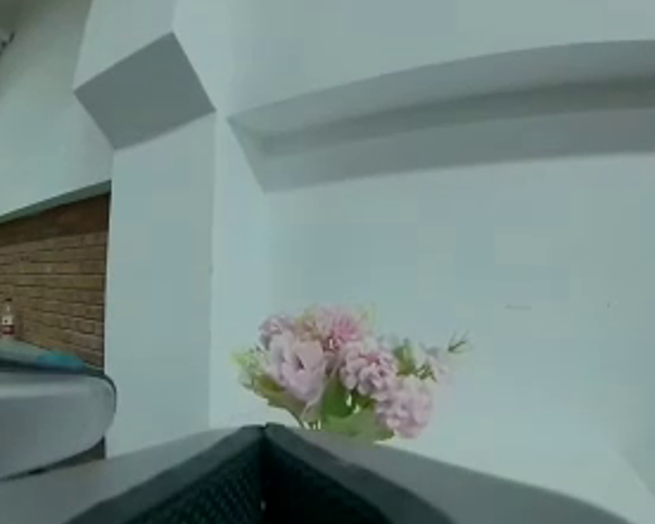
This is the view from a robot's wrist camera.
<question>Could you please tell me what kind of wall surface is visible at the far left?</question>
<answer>It is a brown brick surface.</answer>
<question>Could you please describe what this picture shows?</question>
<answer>A bunch of pink flowers with green leaves stands in front of a pale wall, with a grey and black object along the bottom edge and a section of brick wall on the left.</answer>
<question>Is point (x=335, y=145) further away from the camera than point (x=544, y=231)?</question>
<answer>yes</answer>
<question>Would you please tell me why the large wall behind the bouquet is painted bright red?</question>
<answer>The wall behind the bouquet is actually a pale, whitish colour, not bright red.</answer>
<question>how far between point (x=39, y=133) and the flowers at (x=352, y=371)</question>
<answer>1737 millimeters</answer>
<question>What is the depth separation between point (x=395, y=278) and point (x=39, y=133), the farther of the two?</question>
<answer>462 millimeters</answer>
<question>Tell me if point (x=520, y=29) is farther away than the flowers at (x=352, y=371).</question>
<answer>yes</answer>
